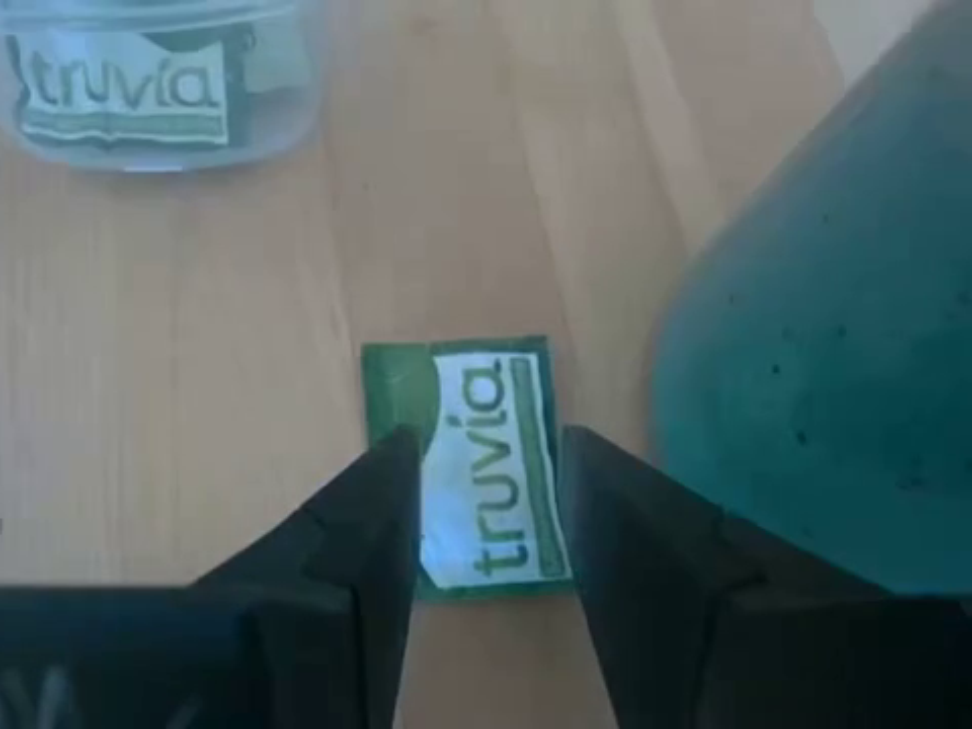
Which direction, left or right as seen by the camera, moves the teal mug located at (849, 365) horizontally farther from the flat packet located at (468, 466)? right
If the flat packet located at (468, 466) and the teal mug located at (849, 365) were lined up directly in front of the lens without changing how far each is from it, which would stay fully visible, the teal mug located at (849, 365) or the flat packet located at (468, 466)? the teal mug
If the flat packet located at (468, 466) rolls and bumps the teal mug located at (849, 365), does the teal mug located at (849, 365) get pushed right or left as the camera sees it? right
